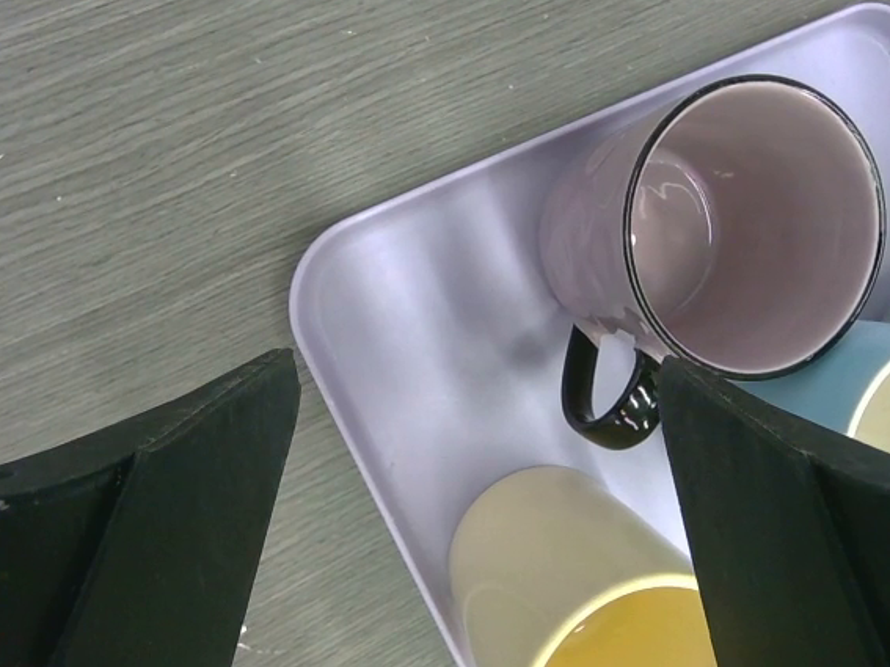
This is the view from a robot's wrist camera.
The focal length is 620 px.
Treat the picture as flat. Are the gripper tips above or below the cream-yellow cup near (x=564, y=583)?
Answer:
above
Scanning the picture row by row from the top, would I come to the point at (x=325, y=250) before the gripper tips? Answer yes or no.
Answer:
yes
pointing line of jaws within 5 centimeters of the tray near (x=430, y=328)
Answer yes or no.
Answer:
no
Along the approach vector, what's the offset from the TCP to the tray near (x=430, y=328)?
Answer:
6.3 centimeters
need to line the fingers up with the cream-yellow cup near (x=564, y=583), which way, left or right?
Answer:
right
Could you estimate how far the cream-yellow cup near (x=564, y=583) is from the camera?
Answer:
17.5 centimeters
